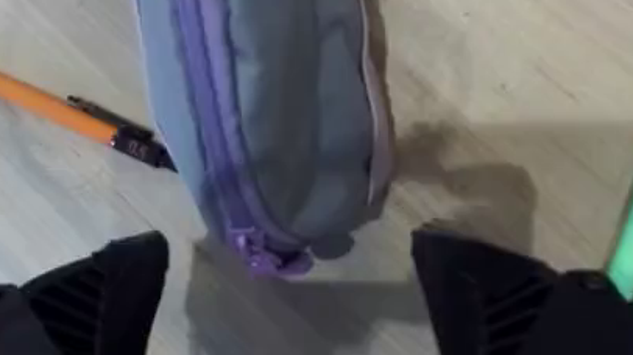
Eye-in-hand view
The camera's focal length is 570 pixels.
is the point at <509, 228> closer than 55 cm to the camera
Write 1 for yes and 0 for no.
1
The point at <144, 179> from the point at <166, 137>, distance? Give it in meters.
0.101 m
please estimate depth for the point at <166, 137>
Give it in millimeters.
166 mm
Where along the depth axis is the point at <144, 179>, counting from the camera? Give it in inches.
10.2 in
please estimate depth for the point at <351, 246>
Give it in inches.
9.4 in
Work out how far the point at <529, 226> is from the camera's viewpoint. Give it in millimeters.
224 mm
